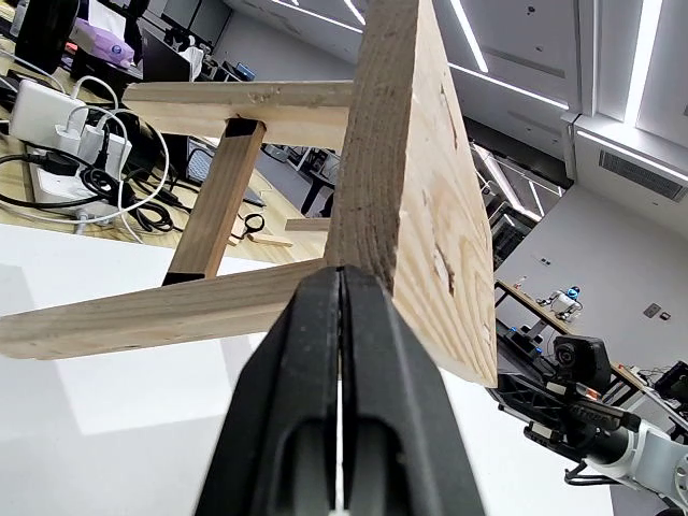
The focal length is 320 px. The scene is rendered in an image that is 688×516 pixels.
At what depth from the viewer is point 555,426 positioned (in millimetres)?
300

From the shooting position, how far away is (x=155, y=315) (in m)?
0.146

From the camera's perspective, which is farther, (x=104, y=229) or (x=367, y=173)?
(x=104, y=229)

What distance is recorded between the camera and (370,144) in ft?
0.399

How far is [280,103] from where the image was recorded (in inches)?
7.03

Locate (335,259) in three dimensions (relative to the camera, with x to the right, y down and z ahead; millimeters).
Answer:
(-3, -3, 108)

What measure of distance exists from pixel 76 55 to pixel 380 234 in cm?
119.4

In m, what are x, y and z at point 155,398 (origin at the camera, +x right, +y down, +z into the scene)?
(-0.168, 0.116, 0.292)

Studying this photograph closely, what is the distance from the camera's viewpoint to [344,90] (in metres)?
0.178

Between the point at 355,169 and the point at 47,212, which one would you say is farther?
the point at 47,212

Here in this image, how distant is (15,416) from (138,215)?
1.193 ft

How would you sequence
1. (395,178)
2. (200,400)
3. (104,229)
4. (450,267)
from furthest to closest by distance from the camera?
(104,229)
(200,400)
(450,267)
(395,178)

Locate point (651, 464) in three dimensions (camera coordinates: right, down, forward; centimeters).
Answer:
(29.5, 18.8, 30.6)

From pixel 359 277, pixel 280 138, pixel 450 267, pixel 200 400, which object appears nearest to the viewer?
pixel 359 277

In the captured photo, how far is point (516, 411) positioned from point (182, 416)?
31.1 centimetres

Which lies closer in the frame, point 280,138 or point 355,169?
point 355,169

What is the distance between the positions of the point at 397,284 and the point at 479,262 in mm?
144

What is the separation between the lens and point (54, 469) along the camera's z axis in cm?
21.0

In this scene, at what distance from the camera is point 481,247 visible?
227 mm

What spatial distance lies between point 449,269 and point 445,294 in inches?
0.65

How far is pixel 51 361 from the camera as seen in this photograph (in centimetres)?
26.4

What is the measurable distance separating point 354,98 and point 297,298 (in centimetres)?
9.9

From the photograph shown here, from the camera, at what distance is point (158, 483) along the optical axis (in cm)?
23.9
